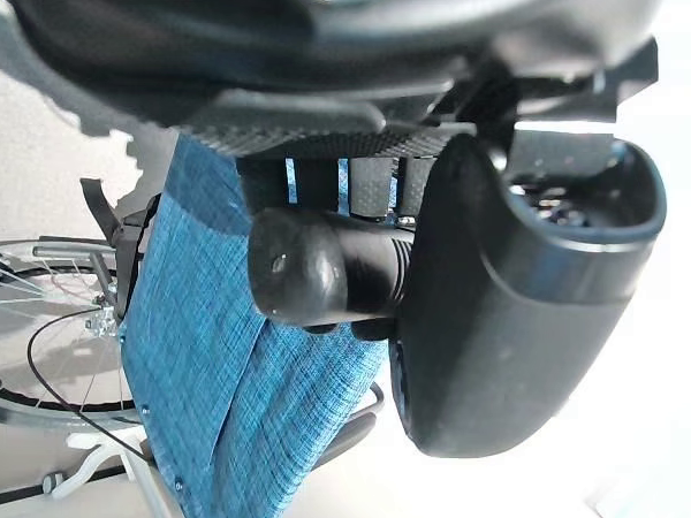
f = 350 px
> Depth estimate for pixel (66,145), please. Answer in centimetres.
Around 63 cm.
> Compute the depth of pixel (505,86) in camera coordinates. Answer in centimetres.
It's roughly 5 cm from the lens.
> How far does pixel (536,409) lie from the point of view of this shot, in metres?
About 0.06 m.
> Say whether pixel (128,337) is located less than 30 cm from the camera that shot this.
no
